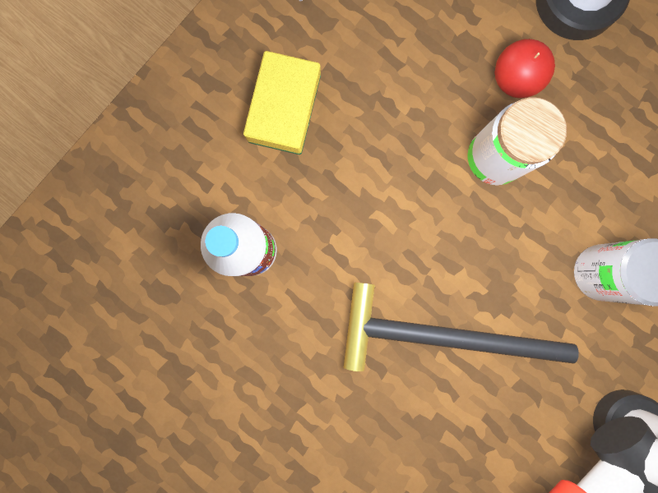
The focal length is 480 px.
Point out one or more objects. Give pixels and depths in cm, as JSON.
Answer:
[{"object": "jar", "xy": [517, 141], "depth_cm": 51.7}, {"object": "hammer", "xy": [437, 336], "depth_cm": 60.4}, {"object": "bottle", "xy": [238, 246], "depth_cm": 47.7}, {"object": "can", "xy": [620, 272], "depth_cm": 52.7}]

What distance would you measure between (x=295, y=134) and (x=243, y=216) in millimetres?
154

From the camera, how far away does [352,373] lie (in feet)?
2.059

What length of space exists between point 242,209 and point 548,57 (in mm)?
428

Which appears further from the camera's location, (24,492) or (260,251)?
(24,492)

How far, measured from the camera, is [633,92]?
25.47 inches

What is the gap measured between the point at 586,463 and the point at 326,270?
0.415 metres

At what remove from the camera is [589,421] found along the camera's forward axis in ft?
2.039

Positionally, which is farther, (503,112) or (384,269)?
(384,269)

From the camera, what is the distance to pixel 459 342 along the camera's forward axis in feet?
1.981

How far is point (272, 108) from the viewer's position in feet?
2.012

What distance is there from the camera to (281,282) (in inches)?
25.02

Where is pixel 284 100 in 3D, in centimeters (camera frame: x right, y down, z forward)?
(-5.7, -18.6, 61.4)

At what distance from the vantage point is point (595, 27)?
2.030 ft

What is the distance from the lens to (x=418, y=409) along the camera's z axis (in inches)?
24.58

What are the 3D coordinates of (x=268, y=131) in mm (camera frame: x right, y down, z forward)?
(-77, -147, 611)

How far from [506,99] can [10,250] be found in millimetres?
694
